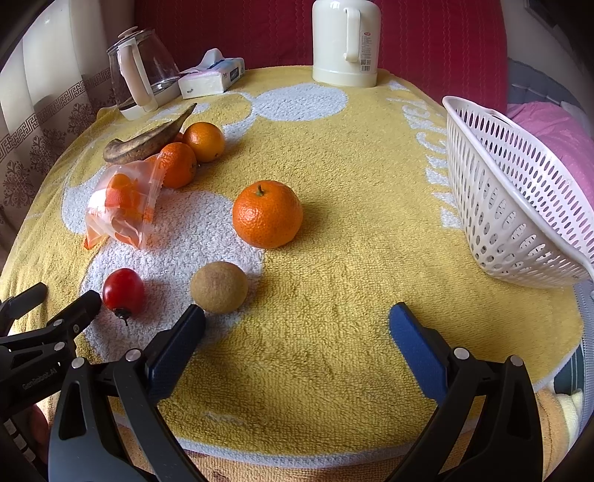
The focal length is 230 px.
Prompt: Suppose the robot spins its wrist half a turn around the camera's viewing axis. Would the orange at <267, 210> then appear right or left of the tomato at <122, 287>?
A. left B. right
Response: A

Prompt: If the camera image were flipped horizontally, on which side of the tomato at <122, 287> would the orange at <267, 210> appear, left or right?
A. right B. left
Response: B

